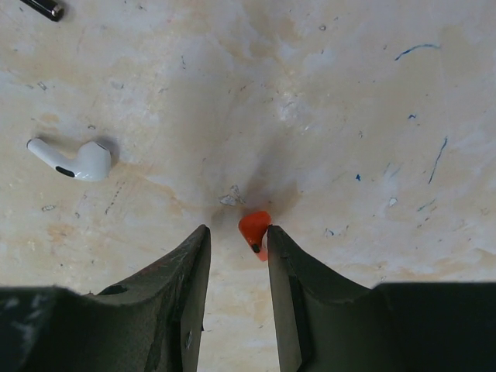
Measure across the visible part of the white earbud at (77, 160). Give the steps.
Real size ~ 2.8 cm
Edges: (38, 158), (110, 162)
Apparent size = sqrt((110 - 38)**2 + (162 - 158)**2) = 72 px
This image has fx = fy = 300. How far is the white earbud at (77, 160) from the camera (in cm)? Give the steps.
Depth = focal length * real size / apparent size = 300 * 2.8 / 72 = 11.7 cm
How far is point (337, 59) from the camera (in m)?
0.12
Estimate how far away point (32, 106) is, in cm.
11.9
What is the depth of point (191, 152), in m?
0.13
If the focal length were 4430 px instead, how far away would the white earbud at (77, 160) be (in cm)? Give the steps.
Depth = focal length * real size / apparent size = 4430 * 2.8 / 72 = 172.3 cm
